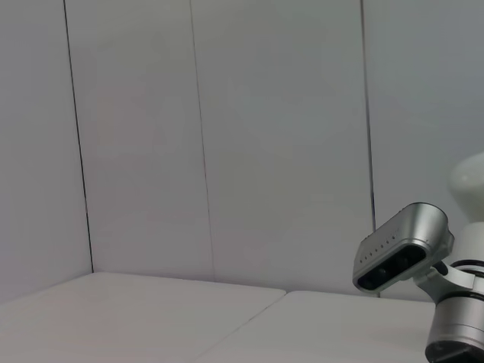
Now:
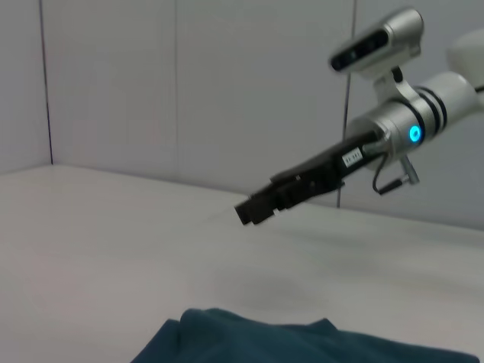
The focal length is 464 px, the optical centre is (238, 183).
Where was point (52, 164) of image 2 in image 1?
[93, 272]
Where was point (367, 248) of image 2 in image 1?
[415, 340]
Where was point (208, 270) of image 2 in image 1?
out of view
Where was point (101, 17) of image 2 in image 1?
[134, 132]
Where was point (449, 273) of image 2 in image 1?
out of view
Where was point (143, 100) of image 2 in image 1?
[177, 203]
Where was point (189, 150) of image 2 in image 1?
[223, 247]
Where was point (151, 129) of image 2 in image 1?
[185, 230]
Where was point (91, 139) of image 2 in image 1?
[129, 244]
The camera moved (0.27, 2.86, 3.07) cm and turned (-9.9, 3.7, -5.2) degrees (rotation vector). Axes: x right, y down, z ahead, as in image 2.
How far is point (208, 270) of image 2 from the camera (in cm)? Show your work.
Same point in image 1: out of view, so can't triangulate
Estimated depth ≈ 61.5 cm
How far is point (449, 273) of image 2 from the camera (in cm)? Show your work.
Same point in image 1: out of view, so can't triangulate
Estimated depth ≈ 62.3 cm
